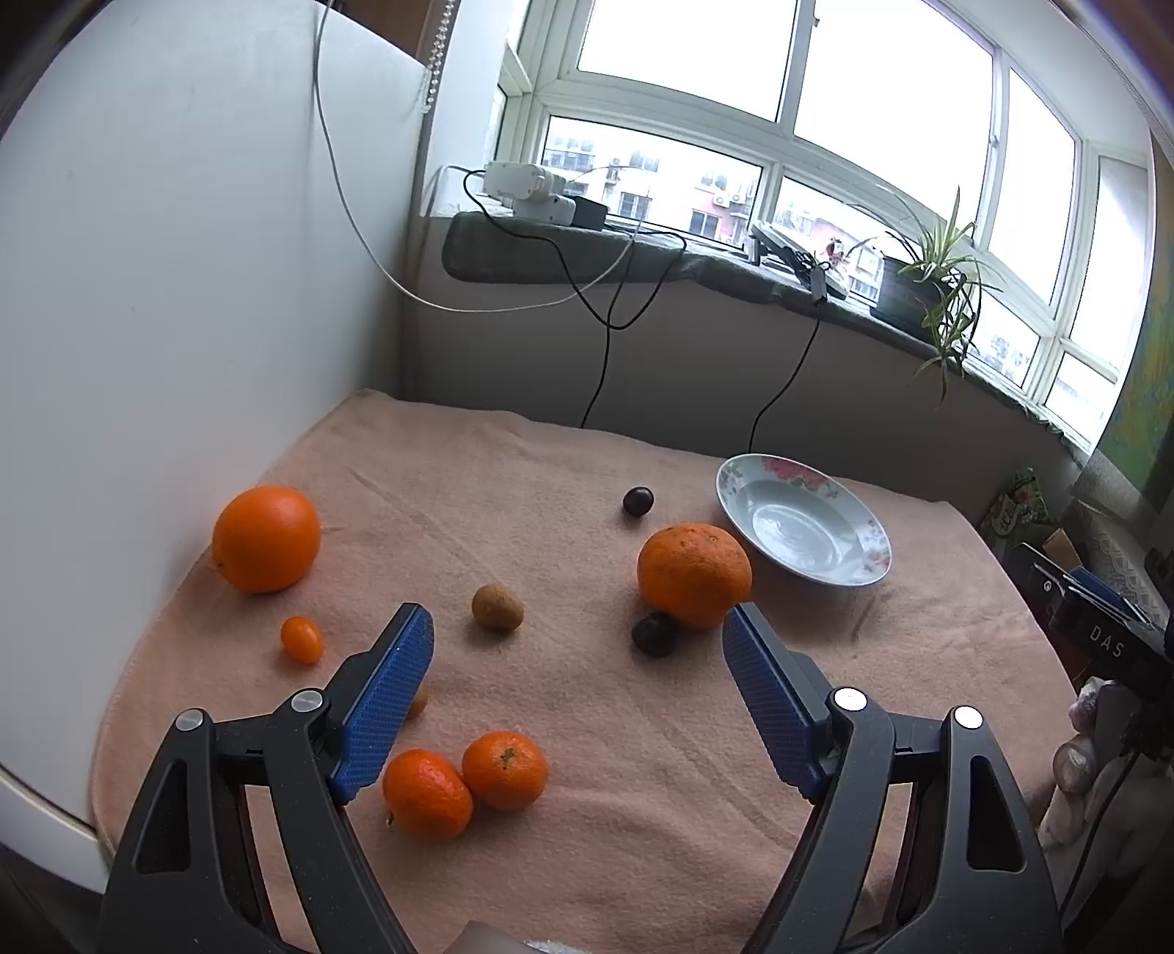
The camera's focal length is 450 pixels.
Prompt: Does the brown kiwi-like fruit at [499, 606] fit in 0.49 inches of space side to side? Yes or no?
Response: no

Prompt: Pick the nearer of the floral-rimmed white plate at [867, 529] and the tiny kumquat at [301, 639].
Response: the tiny kumquat

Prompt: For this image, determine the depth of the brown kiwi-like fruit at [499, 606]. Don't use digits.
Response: nine inches

